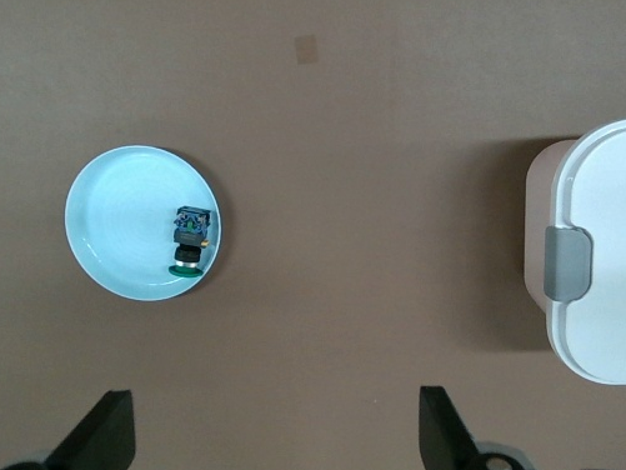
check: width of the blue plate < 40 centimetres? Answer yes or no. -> yes
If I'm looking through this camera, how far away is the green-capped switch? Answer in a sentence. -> The distance from the camera to the green-capped switch comes out to 55.1 centimetres.
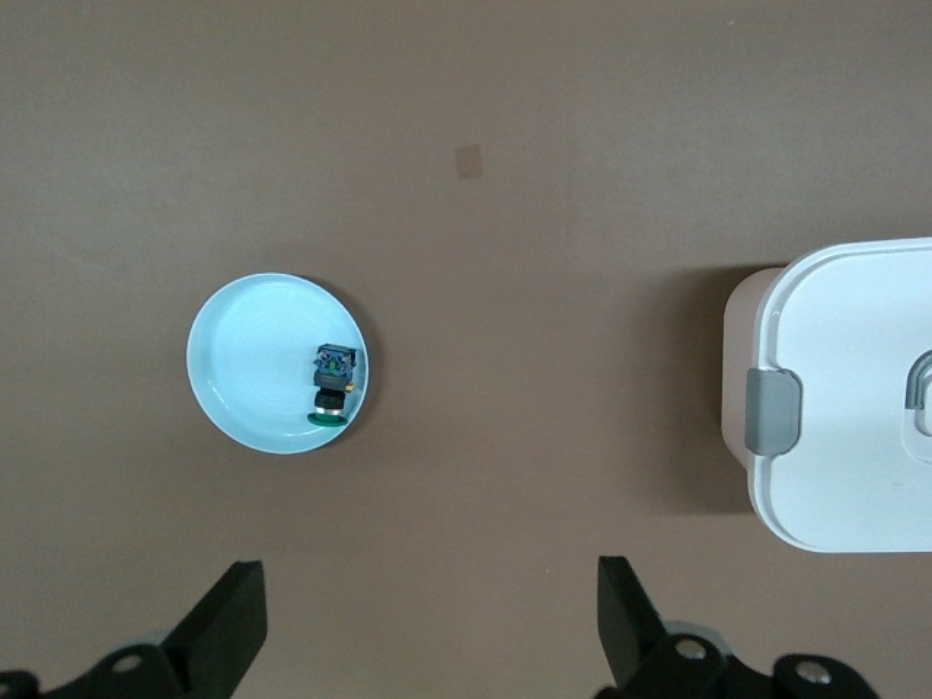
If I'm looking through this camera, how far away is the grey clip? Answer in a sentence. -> The distance from the camera to the grey clip comes out to 41.1 centimetres.
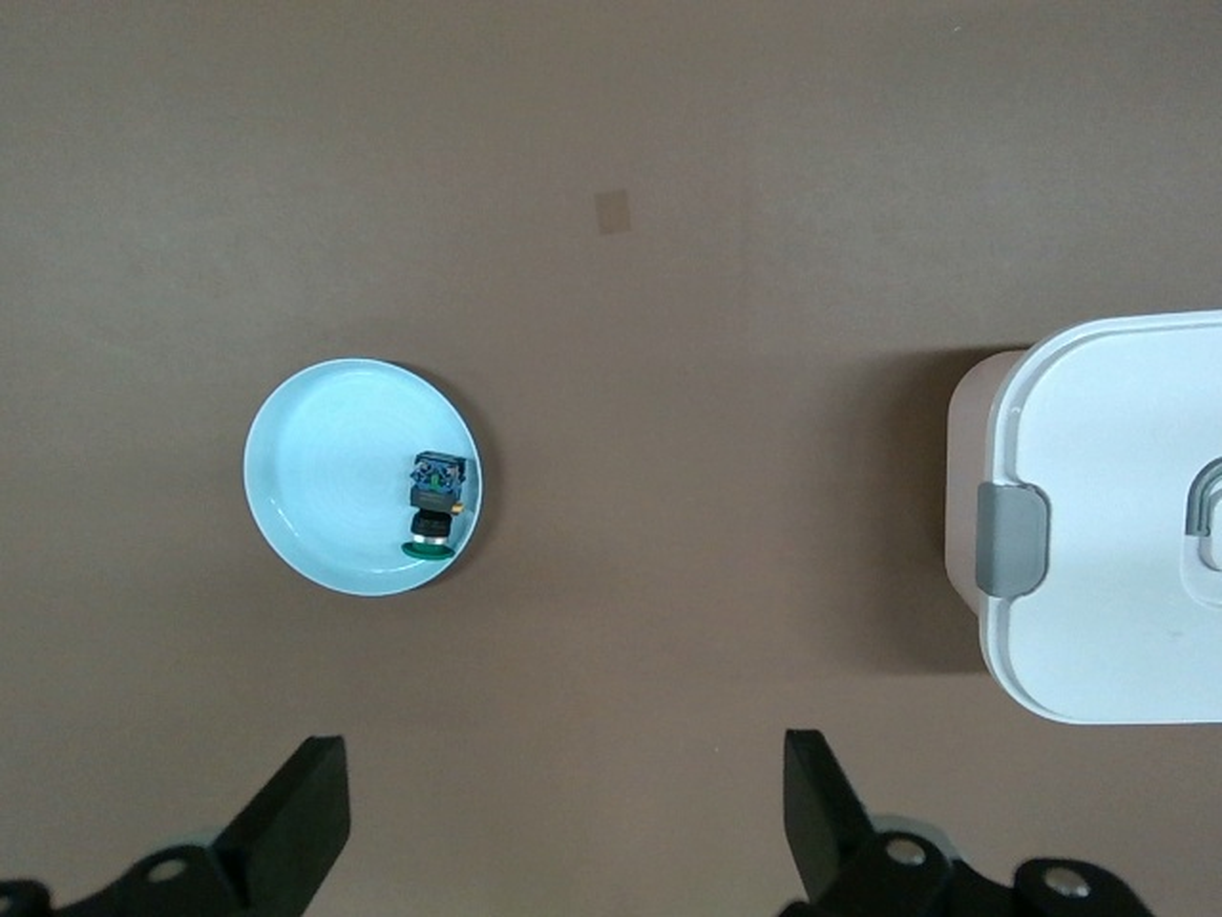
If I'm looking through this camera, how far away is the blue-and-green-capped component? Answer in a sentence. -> The distance from the camera to the blue-and-green-capped component comes out to 55.0 centimetres.
